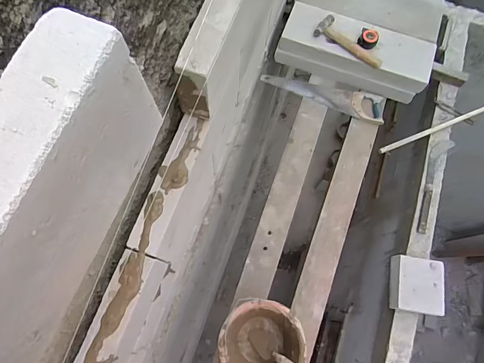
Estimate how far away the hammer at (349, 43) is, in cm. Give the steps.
Edge pixels: (316, 27), (381, 62)
Real size parallel to the image plane ~ 29.1 cm
Size in the image = sqrt((381 - 316)**2 + (62 - 27)**2) = 74 px
Focal length ~ 360 px
Depth = focal length * real size / size in the image = 360 * 29.1 / 74 = 141.6 cm
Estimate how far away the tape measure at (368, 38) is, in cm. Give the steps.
Edge pixels: (373, 29), (364, 48)
Real size parallel to the image plane ~ 8.5 cm
Size in the image = sqrt((373 - 364)**2 + (48 - 29)**2) = 21 px
Depth = focal length * real size / size in the image = 360 * 8.5 / 21 = 145.7 cm
